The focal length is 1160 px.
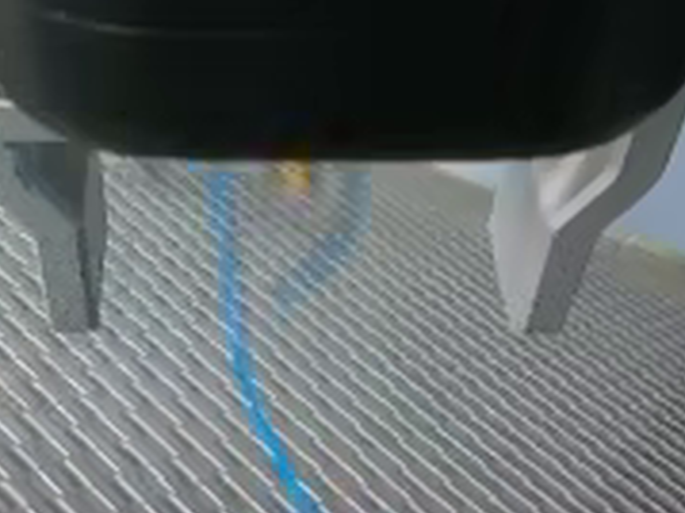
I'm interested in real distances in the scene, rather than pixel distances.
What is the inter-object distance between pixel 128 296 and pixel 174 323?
0.084ft

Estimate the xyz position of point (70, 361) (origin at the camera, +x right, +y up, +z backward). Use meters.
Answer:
(-0.114, -0.044, -0.479)

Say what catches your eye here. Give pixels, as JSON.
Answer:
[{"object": "blue cable", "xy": [250, 384]}]

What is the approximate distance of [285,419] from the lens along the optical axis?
1.651ft

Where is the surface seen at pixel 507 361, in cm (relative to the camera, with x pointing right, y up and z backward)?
(8.6, -5.6, -63.2)

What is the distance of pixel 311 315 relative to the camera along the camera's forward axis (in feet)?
1.936

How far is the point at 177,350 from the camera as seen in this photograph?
0.518 m

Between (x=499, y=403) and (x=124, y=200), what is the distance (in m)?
0.221

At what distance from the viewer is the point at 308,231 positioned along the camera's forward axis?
26.43 inches

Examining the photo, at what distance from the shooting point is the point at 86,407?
0.457 m

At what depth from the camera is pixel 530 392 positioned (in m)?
0.611

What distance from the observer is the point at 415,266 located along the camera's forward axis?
0.691m

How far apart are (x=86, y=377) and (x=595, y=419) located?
27.5cm

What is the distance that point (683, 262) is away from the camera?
87.2cm
